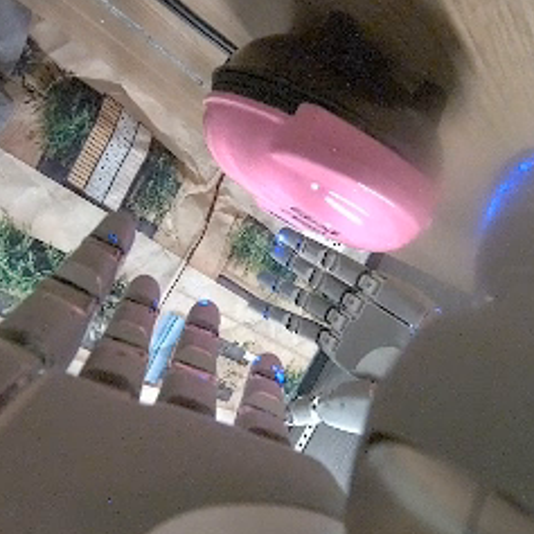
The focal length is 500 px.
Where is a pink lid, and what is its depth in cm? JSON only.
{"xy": [318, 172], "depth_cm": 18.4}
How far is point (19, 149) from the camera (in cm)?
61.4
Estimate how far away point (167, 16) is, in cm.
33.2
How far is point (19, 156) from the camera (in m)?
0.616
